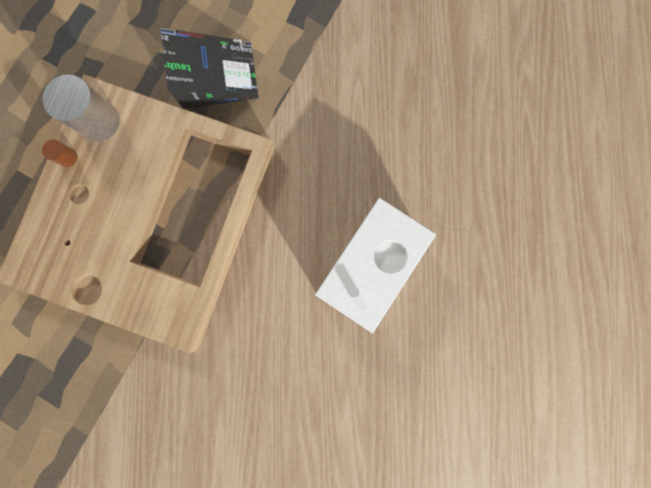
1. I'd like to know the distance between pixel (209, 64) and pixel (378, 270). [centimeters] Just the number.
18
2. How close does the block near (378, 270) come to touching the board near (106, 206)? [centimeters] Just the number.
6
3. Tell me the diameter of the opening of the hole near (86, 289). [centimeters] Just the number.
2
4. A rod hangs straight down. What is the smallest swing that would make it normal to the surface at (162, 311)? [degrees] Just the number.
0
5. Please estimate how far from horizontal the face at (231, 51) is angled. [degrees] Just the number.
31
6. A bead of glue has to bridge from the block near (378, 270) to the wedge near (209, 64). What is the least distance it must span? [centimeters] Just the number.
11
